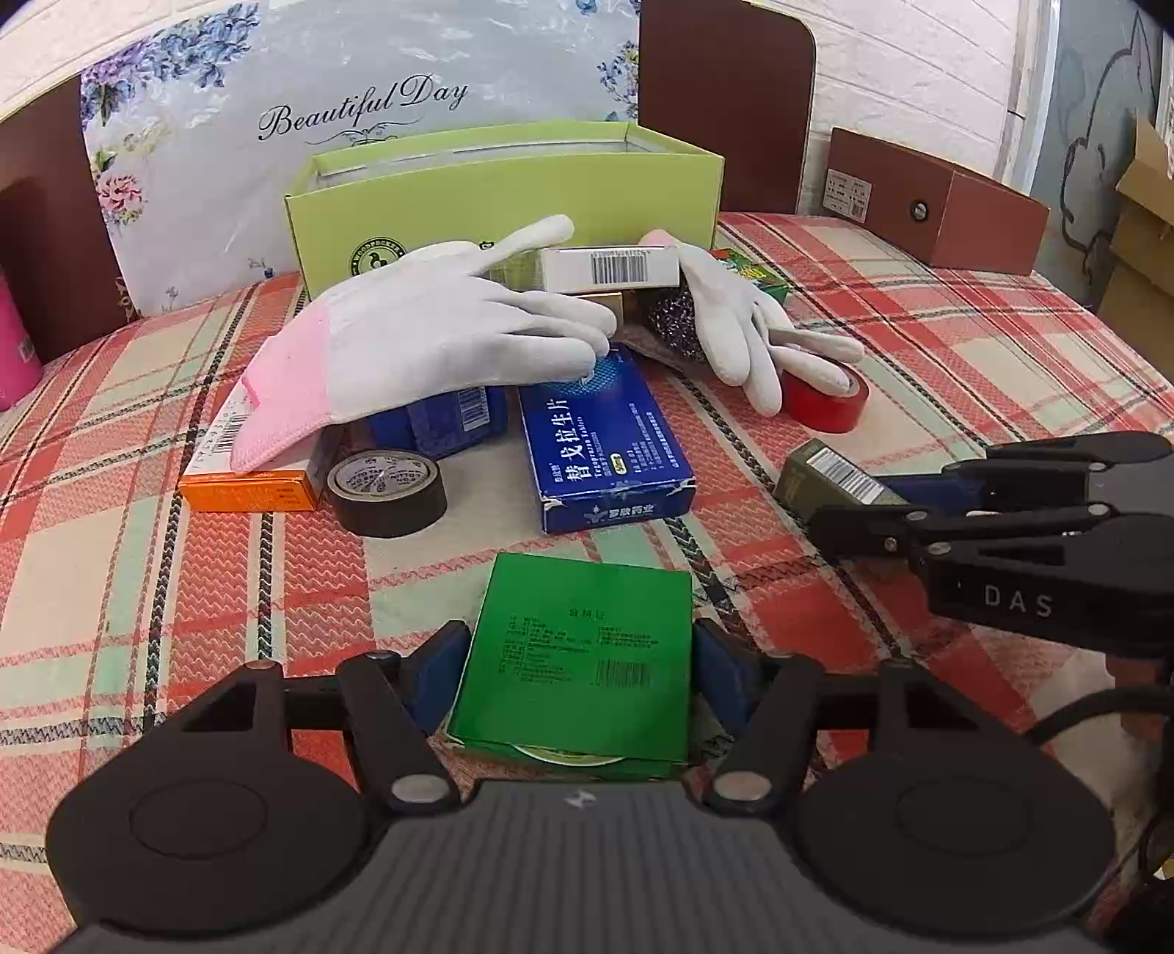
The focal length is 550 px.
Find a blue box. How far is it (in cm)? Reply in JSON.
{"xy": [609, 461], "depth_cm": 20.0}
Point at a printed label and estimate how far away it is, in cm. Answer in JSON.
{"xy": [845, 194], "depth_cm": 50.7}
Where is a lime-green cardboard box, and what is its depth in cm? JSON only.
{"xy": [360, 207], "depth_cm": 26.2}
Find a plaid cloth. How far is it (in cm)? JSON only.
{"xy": [132, 601], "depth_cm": 16.6}
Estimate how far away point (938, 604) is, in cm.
13.0
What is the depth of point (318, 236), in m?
0.265
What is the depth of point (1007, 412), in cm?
28.3
